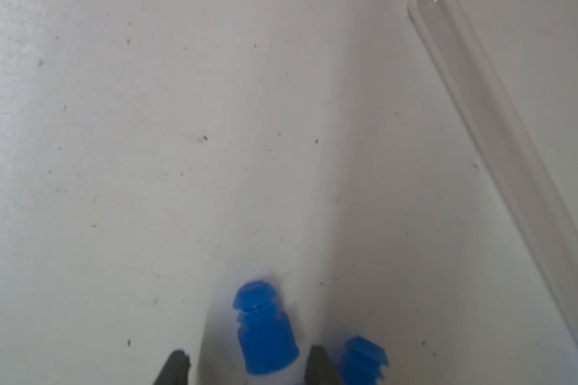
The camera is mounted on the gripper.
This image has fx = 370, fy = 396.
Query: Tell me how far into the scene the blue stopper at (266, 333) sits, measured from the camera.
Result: It's 11 cm away.
